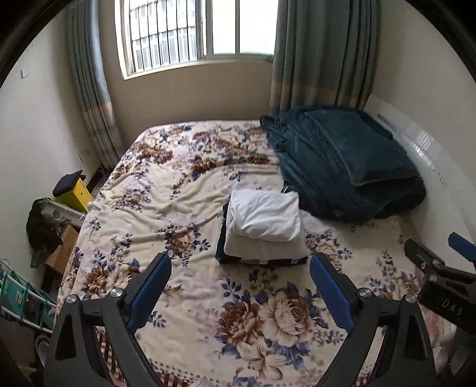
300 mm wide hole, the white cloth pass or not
yes
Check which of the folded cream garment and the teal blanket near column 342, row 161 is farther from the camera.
The teal blanket, it's more distant.
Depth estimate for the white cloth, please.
About 563 mm.
